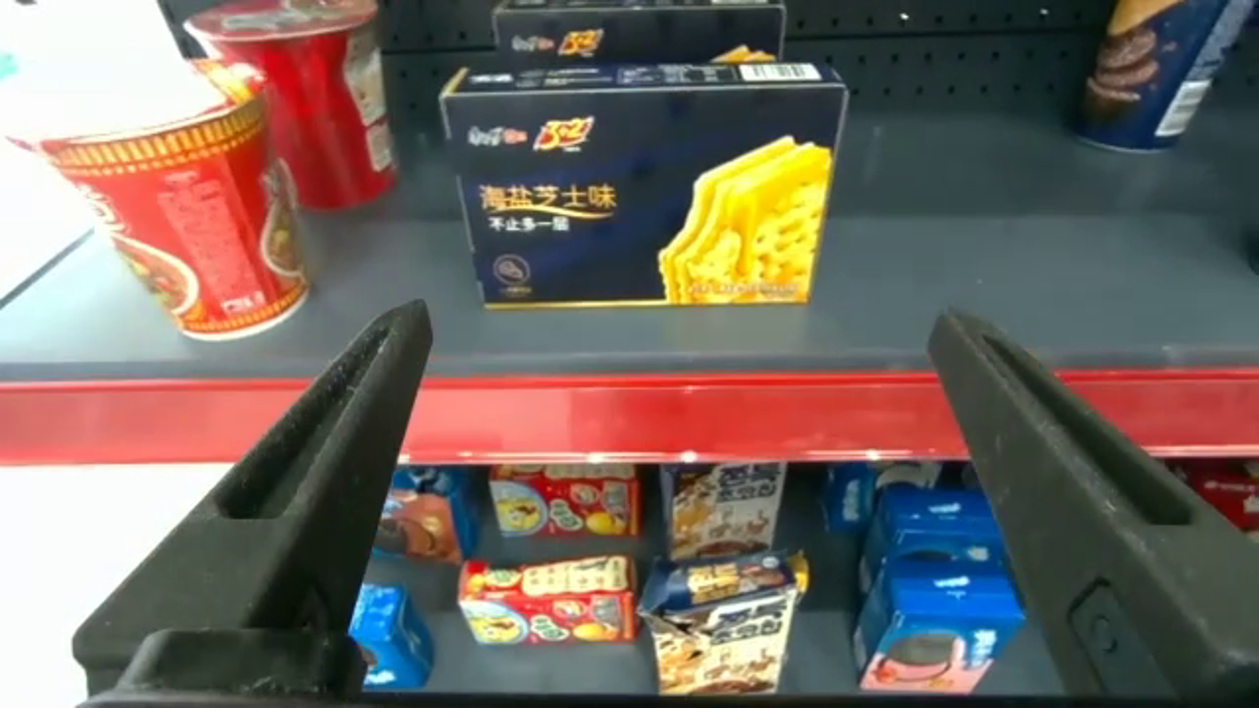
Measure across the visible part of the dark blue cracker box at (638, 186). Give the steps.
True span ≈ 15.8 cm
Edges: (458, 189), (830, 183)
Span in pixels = sqrt((830 - 458)^2 + (189 - 183)^2) = 372 px
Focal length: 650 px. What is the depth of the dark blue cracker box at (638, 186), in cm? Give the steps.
Depth = focal length * true span / span in pixels = 650 * 15.8 / 372 = 27.6 cm
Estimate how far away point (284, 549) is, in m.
0.074
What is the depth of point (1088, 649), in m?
0.082
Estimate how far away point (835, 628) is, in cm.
60.3
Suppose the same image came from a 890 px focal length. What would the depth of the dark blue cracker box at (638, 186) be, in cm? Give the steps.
Depth = focal length * true span / span in pixels = 890 * 15.8 / 372 = 37.8 cm
